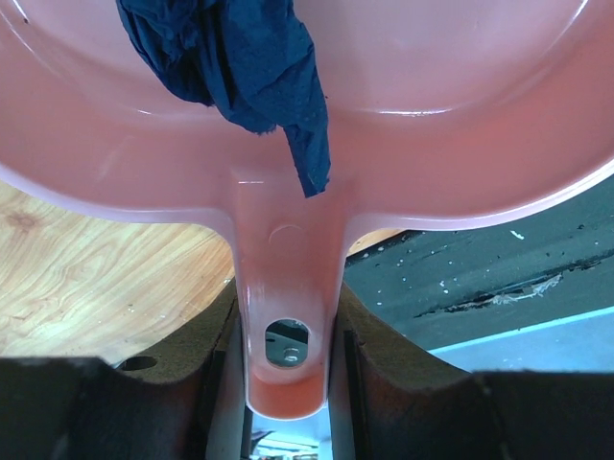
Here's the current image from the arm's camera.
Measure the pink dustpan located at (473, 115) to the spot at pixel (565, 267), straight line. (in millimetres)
110

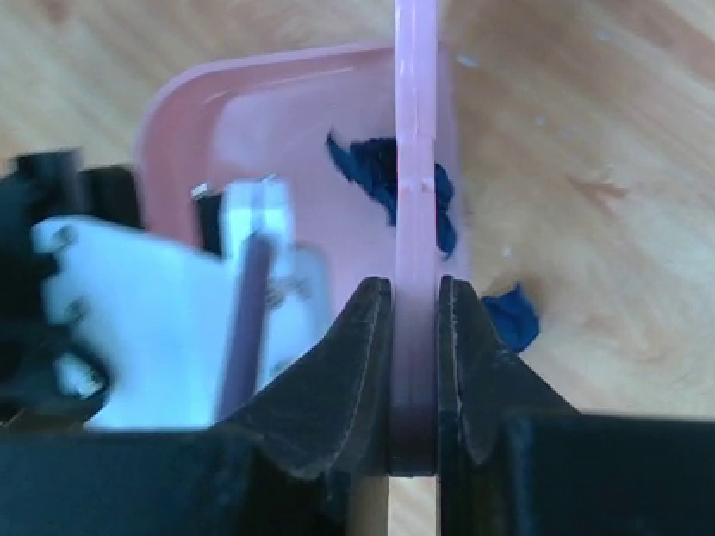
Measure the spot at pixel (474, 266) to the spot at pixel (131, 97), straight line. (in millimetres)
175

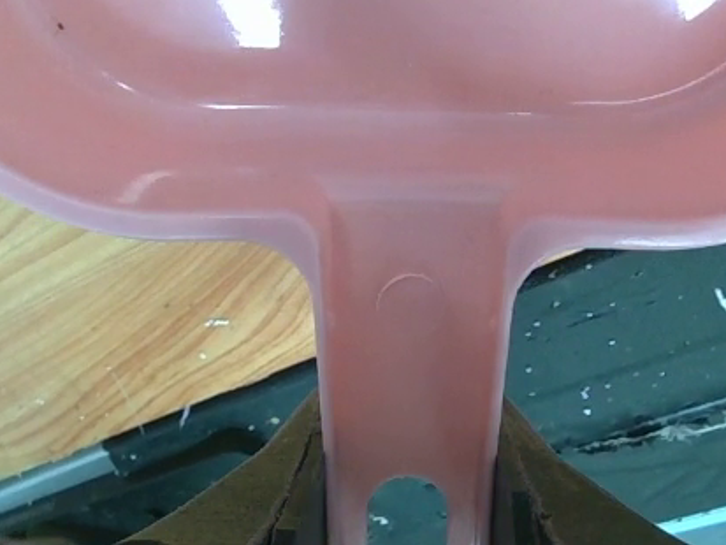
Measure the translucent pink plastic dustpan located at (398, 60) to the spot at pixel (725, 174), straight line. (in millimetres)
51

